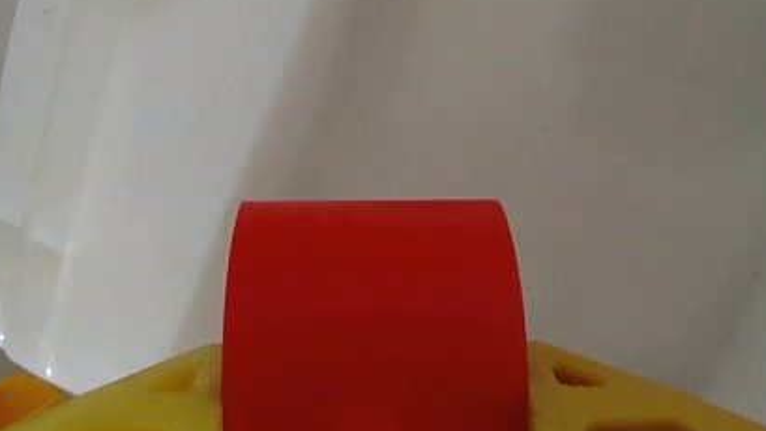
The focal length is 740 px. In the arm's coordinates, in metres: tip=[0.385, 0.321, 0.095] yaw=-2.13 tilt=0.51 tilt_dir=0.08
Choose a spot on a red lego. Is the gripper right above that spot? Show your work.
Red lego: at (369, 332)
Going straight down, the gripper lands at: (375, 387)
Error right in the image ≈ 0.005 m
Error up in the image ≈ 0.013 m
Image right, in the arm's axes = (cos(yaw), sin(yaw)) = (cos(-2.13), sin(-2.13)) = (-0.531, -0.848)
Image up, in the arm's axes = (-sin(yaw), cos(yaw)) = (0.848, -0.531)
Move = error right × image right + error up × image up = 0.005 × (-0.531, -0.848) + 0.013 × (0.848, -0.531) = (0.008, -0.011) m
New position = tip + move = (0.385, 0.321) + (0.008, -0.011) = (0.393, 0.310) m
Length of the move = √(0.008² + (-0.011)²) = 0.014 m
Lined up (within 0.02 m)? 0.014 < 0.02, so yes
